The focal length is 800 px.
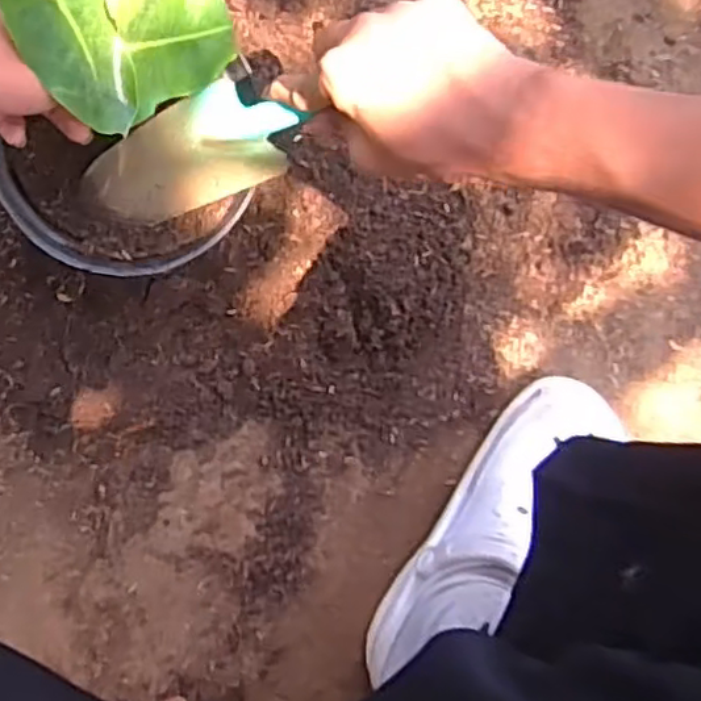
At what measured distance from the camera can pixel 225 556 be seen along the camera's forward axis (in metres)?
0.66

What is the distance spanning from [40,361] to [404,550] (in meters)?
0.32

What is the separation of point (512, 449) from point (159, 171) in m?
0.33

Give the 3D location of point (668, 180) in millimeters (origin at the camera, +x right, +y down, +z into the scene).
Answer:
(117, -67, 327)

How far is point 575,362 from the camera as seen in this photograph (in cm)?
71.1

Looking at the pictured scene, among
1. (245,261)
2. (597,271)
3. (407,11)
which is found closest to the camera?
(407,11)

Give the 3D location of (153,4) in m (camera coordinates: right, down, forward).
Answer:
(-0.103, -0.181, 0.387)

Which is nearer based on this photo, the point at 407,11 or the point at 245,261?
the point at 407,11

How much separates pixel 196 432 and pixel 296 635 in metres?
0.17

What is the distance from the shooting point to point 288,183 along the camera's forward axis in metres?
0.66

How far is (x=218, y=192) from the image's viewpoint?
506 mm

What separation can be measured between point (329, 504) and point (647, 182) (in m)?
0.41

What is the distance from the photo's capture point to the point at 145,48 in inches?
15.51

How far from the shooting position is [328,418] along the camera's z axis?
665 mm

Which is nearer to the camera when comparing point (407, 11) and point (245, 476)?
point (407, 11)

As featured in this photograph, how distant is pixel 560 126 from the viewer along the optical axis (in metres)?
0.35

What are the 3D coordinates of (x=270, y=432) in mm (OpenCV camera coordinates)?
(-68, 61, 658)

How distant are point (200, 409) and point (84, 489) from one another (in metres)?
0.11

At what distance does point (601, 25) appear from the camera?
0.71m

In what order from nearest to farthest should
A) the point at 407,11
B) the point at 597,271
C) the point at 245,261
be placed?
the point at 407,11 → the point at 245,261 → the point at 597,271

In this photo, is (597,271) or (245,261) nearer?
(245,261)

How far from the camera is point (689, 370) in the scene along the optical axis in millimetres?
738

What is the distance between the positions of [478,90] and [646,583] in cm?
22.3
